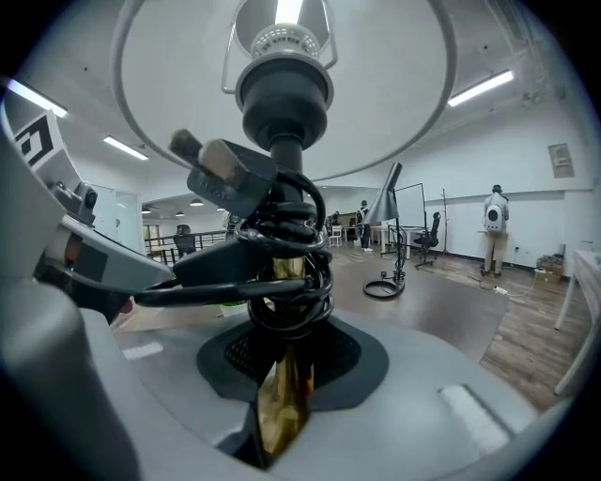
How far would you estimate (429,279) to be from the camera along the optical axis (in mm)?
487

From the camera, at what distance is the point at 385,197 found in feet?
1.545

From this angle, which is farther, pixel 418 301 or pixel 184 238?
pixel 184 238

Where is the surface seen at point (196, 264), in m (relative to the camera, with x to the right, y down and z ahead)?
(-0.064, 0.016, 0.075)

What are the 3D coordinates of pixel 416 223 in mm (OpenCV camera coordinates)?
(2467, -325, 2513)

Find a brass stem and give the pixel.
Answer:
[286, 395]

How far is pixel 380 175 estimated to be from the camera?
13.184ft

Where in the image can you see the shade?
(197, 80)

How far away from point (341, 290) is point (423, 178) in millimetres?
4129

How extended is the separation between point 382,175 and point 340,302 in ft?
16.194

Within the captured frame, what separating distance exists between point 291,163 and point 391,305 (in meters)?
0.492

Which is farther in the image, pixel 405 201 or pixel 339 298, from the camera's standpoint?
pixel 405 201

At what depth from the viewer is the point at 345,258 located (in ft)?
11.278

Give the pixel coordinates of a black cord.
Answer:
[283,283]

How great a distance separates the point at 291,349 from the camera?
7.8 centimetres

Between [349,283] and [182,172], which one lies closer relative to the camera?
[349,283]

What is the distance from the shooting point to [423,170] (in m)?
2.732

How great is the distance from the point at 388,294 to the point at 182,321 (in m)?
0.700

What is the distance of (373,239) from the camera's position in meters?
4.147

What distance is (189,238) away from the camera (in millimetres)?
2439
